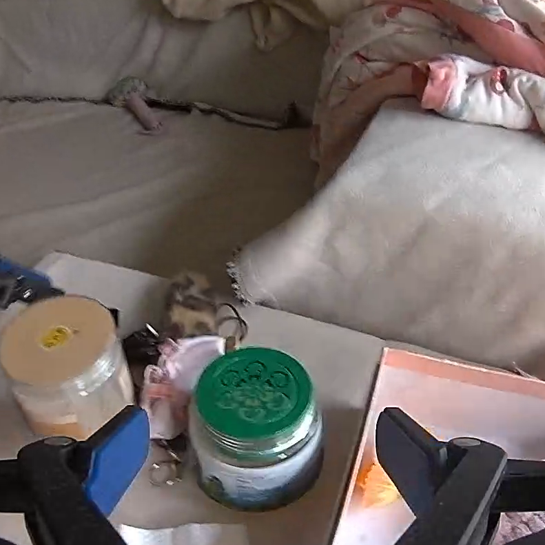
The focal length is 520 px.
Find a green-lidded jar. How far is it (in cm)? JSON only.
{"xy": [255, 418], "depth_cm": 26.5}
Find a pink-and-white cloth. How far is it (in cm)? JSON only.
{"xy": [485, 51], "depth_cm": 45.5}
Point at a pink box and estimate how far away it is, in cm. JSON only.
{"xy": [527, 415], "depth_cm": 31.0}
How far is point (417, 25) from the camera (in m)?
0.515
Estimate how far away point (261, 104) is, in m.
0.943
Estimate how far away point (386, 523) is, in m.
0.290
